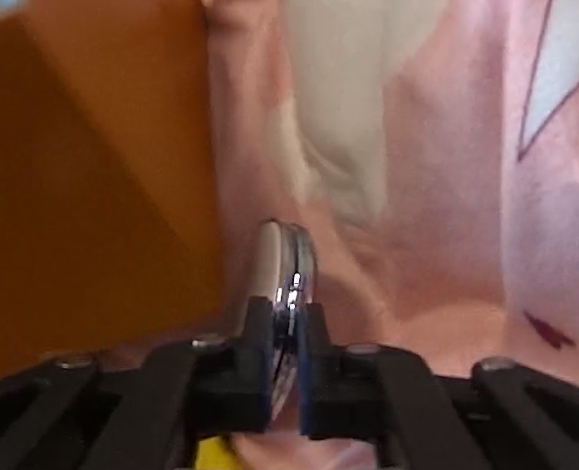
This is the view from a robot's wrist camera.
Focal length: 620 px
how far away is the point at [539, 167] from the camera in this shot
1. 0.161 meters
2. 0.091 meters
2
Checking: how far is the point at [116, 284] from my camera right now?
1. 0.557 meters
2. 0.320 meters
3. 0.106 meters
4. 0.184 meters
4
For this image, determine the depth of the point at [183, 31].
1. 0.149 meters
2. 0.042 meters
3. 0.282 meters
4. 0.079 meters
3
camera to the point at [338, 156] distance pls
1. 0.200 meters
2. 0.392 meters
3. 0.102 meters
1
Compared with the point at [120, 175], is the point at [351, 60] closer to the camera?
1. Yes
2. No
2
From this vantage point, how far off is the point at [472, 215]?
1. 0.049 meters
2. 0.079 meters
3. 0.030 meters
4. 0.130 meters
4
